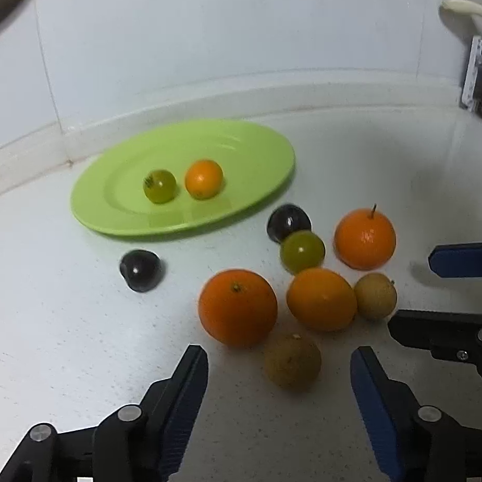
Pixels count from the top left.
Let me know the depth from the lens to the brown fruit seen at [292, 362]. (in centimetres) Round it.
14 centimetres.
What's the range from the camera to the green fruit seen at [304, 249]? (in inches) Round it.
7 inches.
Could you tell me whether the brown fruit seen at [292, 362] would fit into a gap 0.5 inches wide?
No.
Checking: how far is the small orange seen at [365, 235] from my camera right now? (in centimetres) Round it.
18 centimetres.
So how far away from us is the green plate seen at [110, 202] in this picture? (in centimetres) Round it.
24 centimetres.
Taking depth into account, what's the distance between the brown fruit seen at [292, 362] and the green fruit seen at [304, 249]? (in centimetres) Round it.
7 centimetres.
